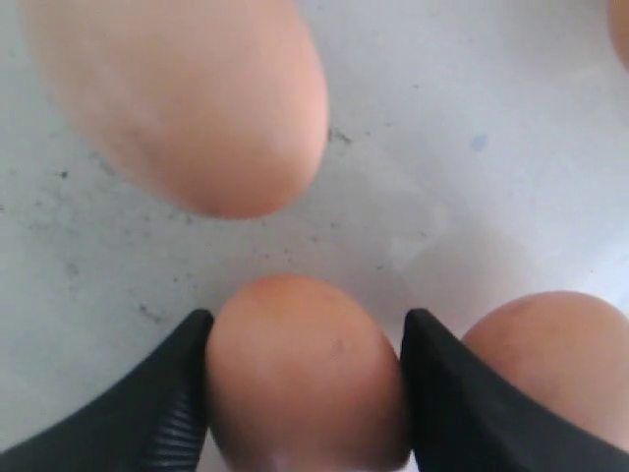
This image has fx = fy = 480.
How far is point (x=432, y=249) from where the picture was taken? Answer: approximately 13.2 centimeters
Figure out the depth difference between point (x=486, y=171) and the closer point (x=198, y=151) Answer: approximately 4.1 centimeters
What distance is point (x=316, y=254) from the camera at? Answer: approximately 12.7 centimeters
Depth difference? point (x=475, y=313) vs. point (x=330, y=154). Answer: approximately 2.0 centimeters
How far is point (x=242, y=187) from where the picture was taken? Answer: approximately 9.2 centimeters
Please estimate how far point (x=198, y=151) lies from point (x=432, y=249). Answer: approximately 7.3 centimeters
